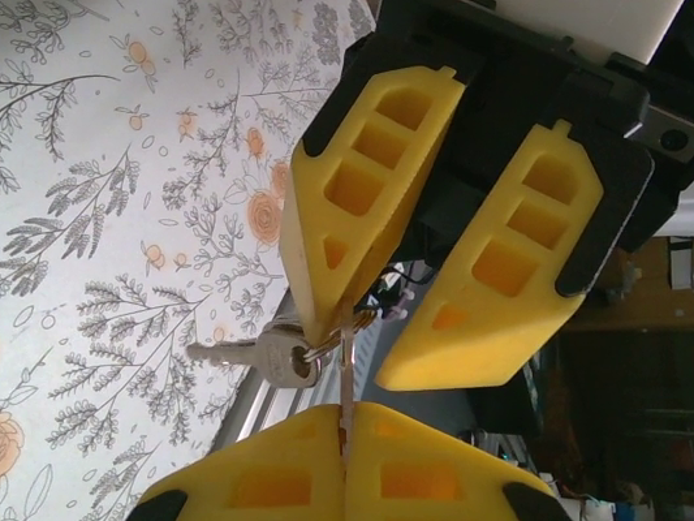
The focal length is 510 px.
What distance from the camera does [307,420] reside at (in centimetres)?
8.5

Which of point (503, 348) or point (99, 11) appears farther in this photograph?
point (99, 11)

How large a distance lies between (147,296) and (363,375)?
0.254 metres

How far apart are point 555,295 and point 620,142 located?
0.039 metres

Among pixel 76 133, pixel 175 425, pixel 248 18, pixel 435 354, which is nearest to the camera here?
pixel 435 354

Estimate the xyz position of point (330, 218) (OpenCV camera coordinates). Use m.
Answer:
(-0.004, -0.009, 0.103)

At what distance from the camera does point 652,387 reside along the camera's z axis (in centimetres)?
376.0

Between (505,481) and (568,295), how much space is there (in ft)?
0.142

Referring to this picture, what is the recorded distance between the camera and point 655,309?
4033 millimetres

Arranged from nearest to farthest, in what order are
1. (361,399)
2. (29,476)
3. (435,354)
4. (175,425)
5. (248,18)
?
(435,354) → (29,476) → (175,425) → (248,18) → (361,399)

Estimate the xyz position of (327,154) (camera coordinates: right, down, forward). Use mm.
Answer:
(-4, -23, 108)

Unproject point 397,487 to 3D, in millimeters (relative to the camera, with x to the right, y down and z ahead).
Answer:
(7, 32, 73)

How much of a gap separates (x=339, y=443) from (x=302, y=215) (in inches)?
1.81

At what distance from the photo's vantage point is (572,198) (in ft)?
0.347

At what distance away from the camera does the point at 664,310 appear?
157.60 inches

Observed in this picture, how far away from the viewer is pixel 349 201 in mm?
113

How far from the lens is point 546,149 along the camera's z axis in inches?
4.28

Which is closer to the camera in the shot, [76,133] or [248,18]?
[76,133]

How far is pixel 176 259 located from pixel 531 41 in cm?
23.2

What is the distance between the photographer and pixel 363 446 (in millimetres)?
76

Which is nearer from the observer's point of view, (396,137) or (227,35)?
(396,137)

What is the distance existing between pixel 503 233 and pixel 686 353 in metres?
4.494

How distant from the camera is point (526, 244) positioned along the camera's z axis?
10.1cm
